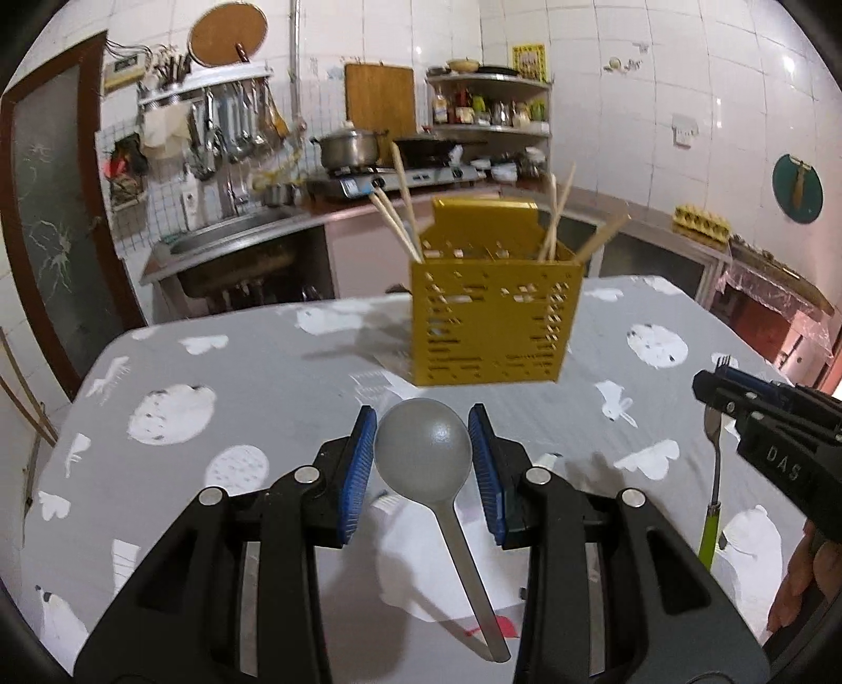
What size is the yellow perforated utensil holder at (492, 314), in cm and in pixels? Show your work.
True span: about 18.1 cm
Opposite edges: (496, 199), (499, 382)
Span in pixels = sqrt((499 - 496)^2 + (382 - 199)^2) = 183 px
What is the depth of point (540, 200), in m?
1.31
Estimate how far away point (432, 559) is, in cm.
17.7
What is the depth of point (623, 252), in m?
1.13
